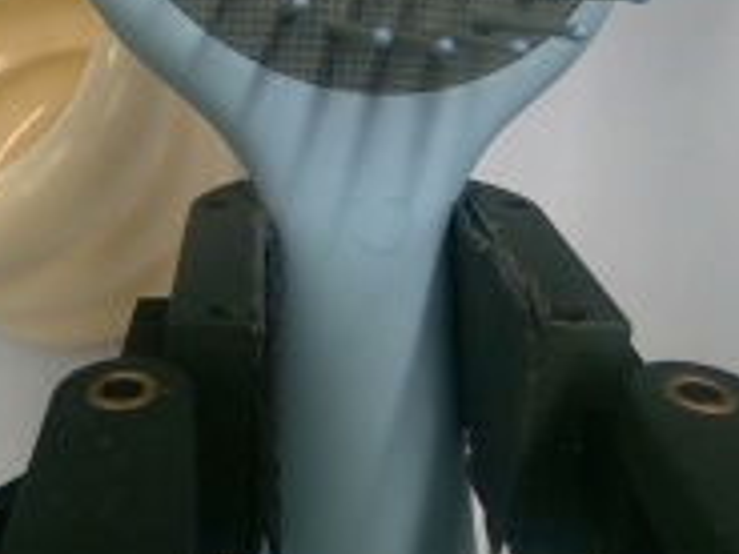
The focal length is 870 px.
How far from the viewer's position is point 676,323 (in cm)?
26.7

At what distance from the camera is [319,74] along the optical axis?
8.9 centimetres

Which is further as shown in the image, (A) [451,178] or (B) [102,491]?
(A) [451,178]

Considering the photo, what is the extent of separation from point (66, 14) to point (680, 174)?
19.3cm

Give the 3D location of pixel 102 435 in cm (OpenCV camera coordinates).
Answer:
(-2.0, 1.2, 6.4)

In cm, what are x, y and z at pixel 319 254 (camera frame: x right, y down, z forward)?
(-0.5, -0.2, 9.0)

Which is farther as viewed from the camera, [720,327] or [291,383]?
[720,327]

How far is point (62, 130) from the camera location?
0.189 metres

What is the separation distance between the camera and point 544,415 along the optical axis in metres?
0.075

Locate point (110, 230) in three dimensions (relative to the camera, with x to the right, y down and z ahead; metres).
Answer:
(-0.067, -0.012, 0.219)

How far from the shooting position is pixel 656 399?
7.3cm

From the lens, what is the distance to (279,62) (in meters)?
0.088

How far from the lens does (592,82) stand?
0.959 feet

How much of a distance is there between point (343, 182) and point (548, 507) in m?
0.037

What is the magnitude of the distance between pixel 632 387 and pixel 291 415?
0.109 feet

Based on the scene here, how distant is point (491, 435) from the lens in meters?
0.084

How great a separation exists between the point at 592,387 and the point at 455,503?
0.077 ft

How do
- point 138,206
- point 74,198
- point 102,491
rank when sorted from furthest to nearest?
point 138,206
point 74,198
point 102,491

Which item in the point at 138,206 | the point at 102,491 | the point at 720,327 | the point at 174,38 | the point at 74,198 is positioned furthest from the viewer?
the point at 720,327

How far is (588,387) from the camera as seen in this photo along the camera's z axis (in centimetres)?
7.5

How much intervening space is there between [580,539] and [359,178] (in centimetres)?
4.0

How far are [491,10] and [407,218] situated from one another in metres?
0.023
